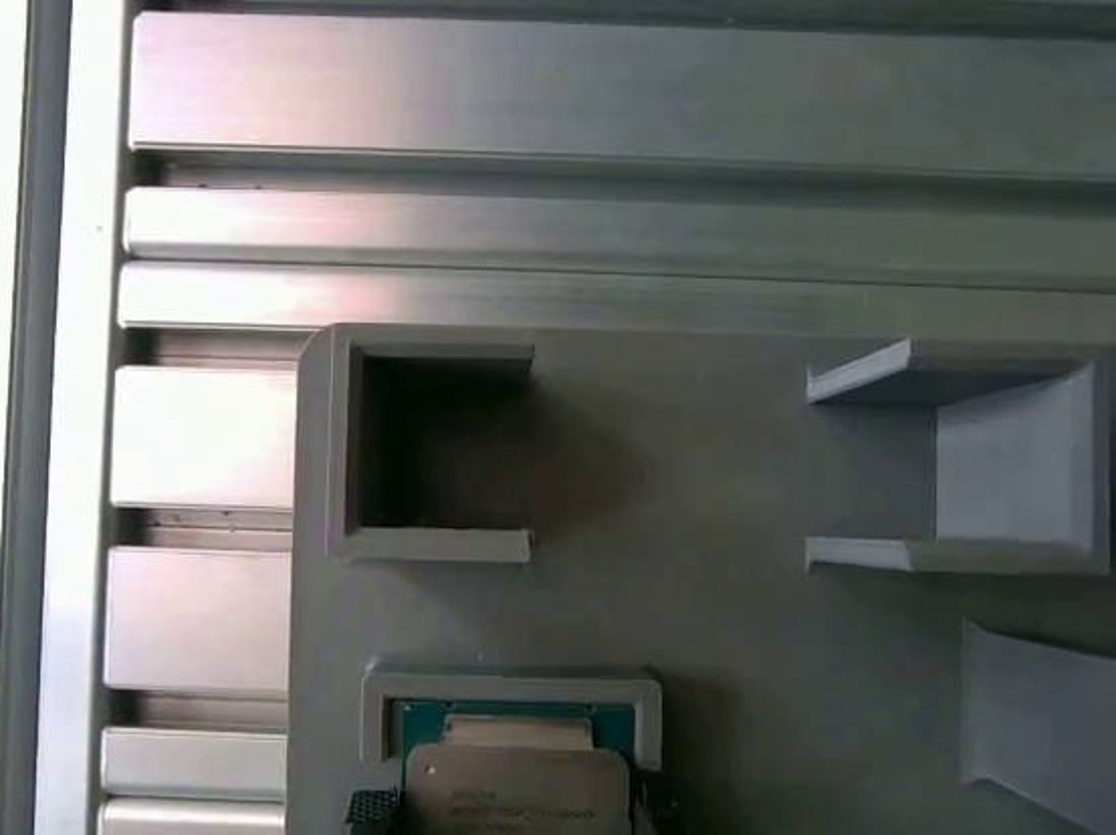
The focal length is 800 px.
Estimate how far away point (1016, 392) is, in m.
0.144
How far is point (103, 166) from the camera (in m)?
0.177
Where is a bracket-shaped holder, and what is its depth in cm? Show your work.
Position in the image: (1024, 412)
Endpoints: (957, 571), (960, 345)
Apparent span = sqrt((960 - 957)**2 + (571 - 345)**2) = 226 px
True span ~ 3.7 cm
Depth = focal length * true span / apparent span = 800 * 3.7 / 226 = 13.1 cm
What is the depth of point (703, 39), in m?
0.176
